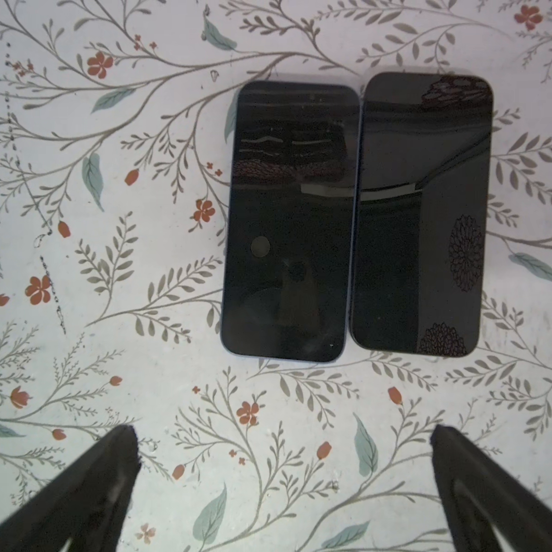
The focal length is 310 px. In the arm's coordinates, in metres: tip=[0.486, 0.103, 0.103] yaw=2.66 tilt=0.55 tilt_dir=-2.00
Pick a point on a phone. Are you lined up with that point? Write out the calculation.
Phone: pixel (296, 136)
Going straight down, the gripper lands at: (291, 377)
Gap right in the image ≈ 0.003 m
Gap up in the image ≈ 0.130 m
Image right, in the arm's axes = (cos(yaw), sin(yaw)) = (cos(2.66), sin(2.66)) = (-0.886, 0.463)
Image up, in the arm's axes = (-sin(yaw), cos(yaw)) = (-0.463, -0.886)
Move = gap right * image right + gap up * image up = 0.003 * (-0.886, 0.463) + 0.130 * (-0.463, -0.886) = (-0.063, -0.114) m
Target = tip + move = (0.486, 0.103) + (-0.063, -0.114) = (0.423, -0.011) m
Length of the move = sqrt((-0.063)^2 + (-0.114)^2) = 0.130 m
Lined up (within 0.02 m)? 0.130 >= 0.02, so no
